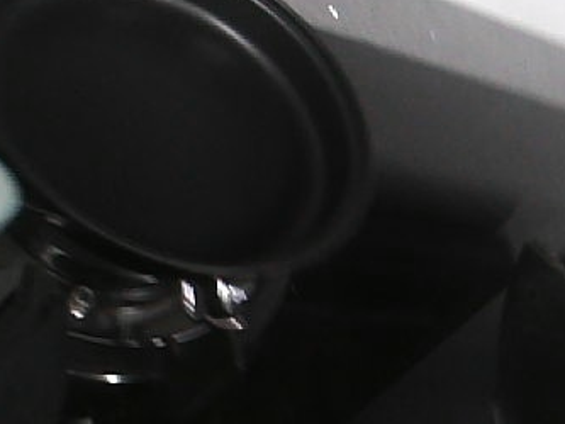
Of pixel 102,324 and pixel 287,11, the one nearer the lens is pixel 102,324.
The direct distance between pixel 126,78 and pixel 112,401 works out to 0.126 metres.
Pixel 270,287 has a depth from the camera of 0.385 metres.
